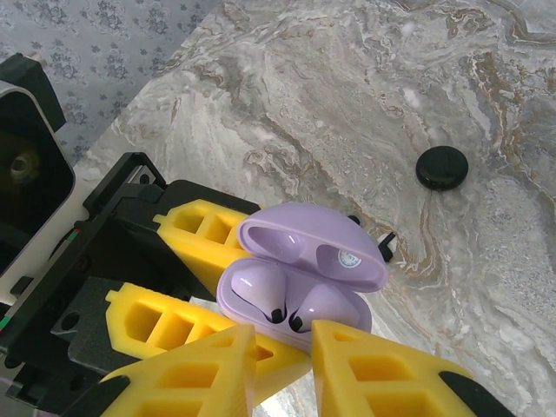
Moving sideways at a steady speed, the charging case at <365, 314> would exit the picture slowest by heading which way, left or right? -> left
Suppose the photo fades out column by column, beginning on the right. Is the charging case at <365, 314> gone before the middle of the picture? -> yes
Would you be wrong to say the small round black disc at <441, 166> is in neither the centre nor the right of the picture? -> yes
